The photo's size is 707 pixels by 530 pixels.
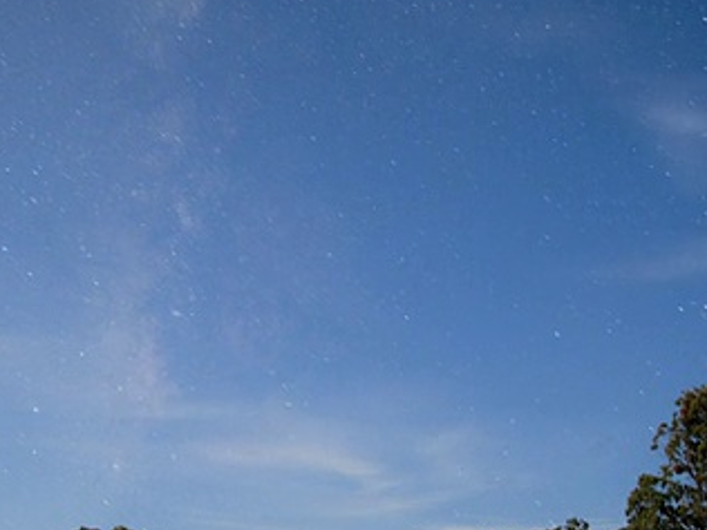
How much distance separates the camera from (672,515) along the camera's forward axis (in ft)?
121

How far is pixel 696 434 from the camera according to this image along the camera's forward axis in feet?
117

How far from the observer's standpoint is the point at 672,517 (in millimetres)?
36733

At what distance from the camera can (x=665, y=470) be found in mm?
36683
